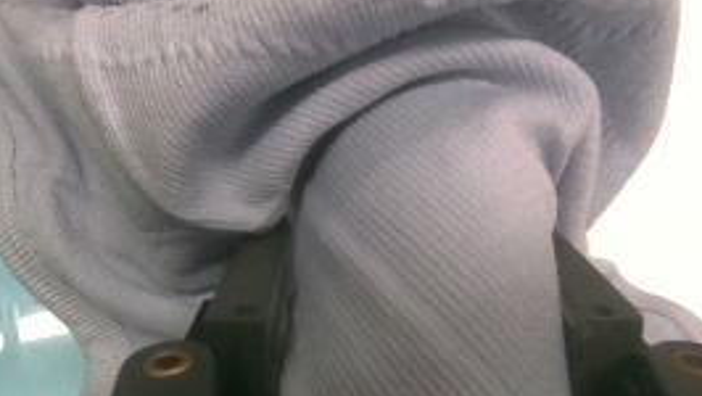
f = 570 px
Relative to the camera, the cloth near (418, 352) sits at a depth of 7 cm.
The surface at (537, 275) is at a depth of 8 cm.
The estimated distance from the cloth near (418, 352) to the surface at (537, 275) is 2 cm.
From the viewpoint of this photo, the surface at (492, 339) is 7 cm away.
